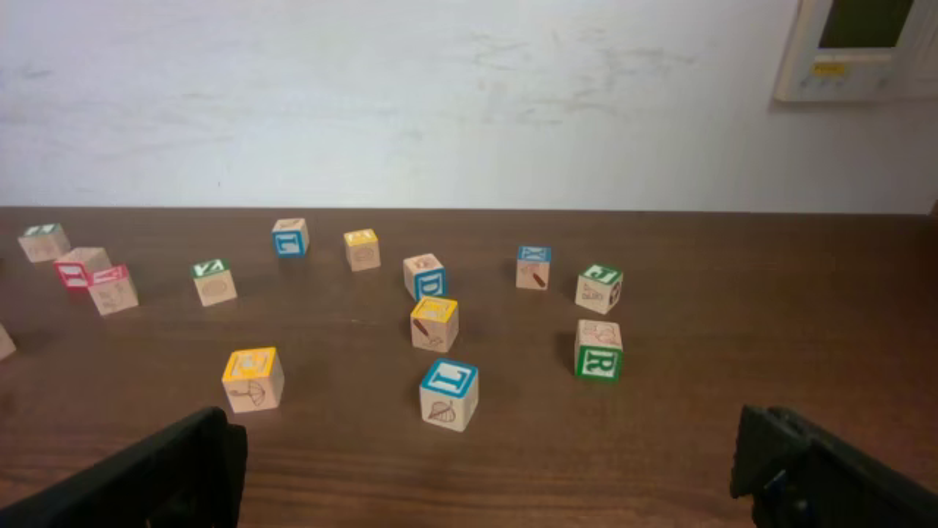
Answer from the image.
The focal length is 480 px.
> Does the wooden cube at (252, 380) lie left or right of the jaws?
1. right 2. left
2
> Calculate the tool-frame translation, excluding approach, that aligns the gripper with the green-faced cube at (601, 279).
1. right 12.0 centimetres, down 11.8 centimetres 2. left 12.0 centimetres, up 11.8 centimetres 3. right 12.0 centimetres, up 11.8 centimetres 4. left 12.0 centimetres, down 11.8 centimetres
1
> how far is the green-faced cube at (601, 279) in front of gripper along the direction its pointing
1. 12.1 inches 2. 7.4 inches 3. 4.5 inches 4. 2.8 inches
1
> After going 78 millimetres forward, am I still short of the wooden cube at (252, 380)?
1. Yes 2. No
1
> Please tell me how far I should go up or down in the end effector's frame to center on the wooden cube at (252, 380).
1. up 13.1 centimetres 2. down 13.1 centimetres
2
